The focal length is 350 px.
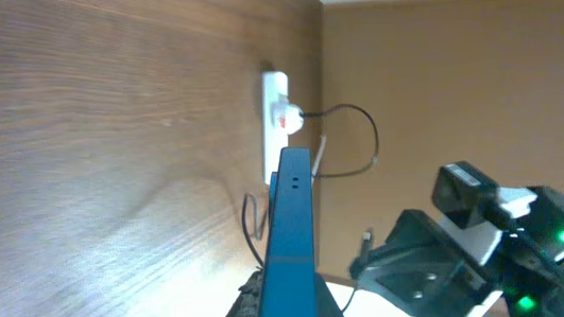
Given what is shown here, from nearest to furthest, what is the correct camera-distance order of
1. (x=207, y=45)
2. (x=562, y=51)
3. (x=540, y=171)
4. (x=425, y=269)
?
(x=425, y=269) < (x=207, y=45) < (x=562, y=51) < (x=540, y=171)

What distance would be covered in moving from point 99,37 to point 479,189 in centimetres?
33.4

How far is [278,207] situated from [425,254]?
20.9 cm

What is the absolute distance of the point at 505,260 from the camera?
31.0 cm

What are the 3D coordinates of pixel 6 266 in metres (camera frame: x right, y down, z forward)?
(-0.191, 0.075, 0.242)

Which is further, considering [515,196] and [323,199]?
[323,199]

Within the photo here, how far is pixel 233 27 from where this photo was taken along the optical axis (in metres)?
0.51

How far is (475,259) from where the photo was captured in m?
0.28

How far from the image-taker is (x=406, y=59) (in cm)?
89.6

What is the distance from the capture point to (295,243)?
3.62 inches

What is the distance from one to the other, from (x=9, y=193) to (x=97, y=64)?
12.4 cm

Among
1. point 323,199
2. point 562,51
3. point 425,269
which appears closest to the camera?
point 425,269

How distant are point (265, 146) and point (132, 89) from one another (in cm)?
32.4

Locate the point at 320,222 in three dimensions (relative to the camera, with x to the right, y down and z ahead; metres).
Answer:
(0.119, 0.198, 1.063)

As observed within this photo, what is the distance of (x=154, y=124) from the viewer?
370 mm

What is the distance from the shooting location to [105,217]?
1.040ft

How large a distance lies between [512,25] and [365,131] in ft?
1.39

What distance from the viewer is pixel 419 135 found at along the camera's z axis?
2.986 ft

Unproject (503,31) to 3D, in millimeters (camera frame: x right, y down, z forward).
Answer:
(527, -303, 802)

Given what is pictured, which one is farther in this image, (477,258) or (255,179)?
(255,179)

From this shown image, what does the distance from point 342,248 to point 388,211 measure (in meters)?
0.19

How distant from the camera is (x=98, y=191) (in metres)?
0.31

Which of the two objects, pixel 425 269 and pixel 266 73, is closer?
pixel 425 269
